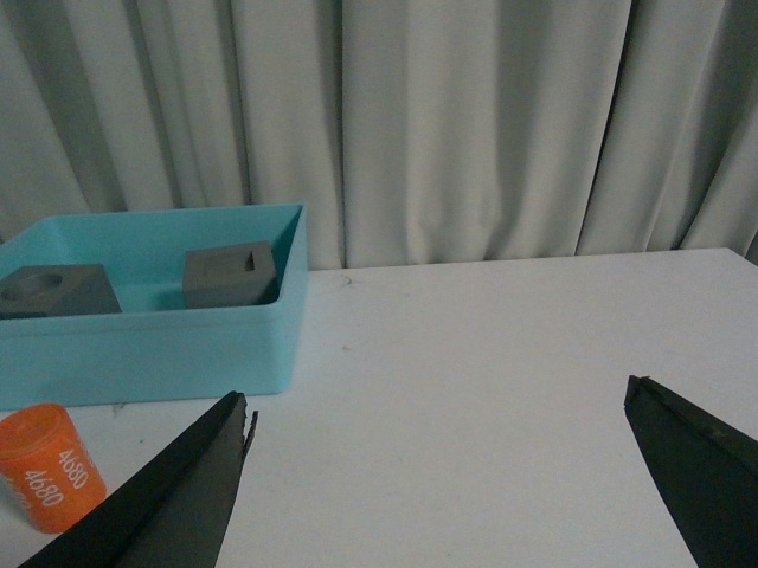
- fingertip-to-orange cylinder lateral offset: Left 22.0 centimetres.
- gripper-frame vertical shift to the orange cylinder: Down 18.0 centimetres.
